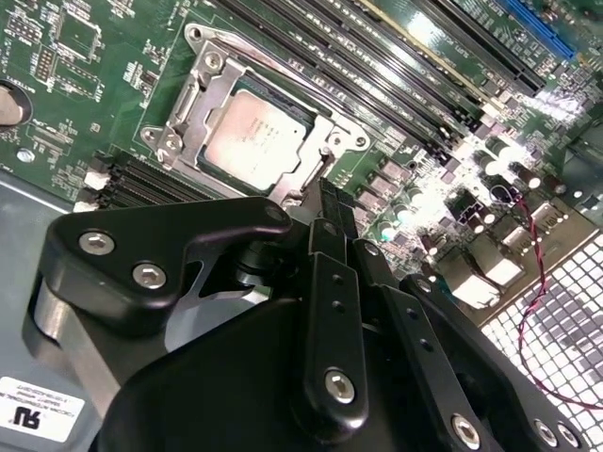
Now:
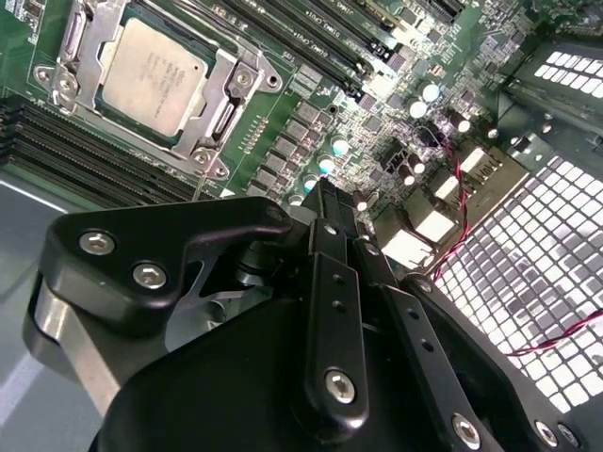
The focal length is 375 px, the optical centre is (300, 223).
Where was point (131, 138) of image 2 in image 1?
[224, 190]
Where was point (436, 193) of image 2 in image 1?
[503, 240]
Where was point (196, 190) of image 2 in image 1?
hidden
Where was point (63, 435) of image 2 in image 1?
out of view
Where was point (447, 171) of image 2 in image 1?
[510, 218]
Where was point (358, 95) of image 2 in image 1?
[443, 158]
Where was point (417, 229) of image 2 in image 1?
[487, 273]
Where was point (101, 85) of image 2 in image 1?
[205, 145]
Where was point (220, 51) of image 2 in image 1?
[318, 117]
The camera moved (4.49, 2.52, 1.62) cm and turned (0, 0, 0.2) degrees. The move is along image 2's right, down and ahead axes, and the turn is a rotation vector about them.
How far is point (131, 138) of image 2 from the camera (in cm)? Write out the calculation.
In image 1: (224, 190)
Lens distortion: small
Without the rotation = (224, 190) rotated by (0, 0, -0.2) degrees = (224, 190)
Parallax in x = 224 − 131 = 93 px
Pixels from centre = 224 − 300 = -76 px
Depth = (focal length × move right − pixels from centre × move ahead) ÷ parallax = (375 × 4.49 − (-76) × 1.62) ÷ 93 = (1683.75 − (-123.12)) ÷ 93 = 1806.87 ÷ 93 = 19.4 cm
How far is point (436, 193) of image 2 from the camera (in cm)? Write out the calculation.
In image 1: (503, 240)
Lens distortion: small
Without the rotation = (503, 240) rotated by (0, 0, -0.2) degrees = (503, 239)
Parallax in x = 503 − 436 = 67 px
Pixels from centre = 503 − 300 = 203 px
Depth = (focal length × move right − pixels from centre × move ahead) ÷ parallax = (375 × 4.49 − 203 × 1.62) ÷ 67 = (1683.75 − 328.86) ÷ 67 = 1354.89 ÷ 67 = 20.2 cm
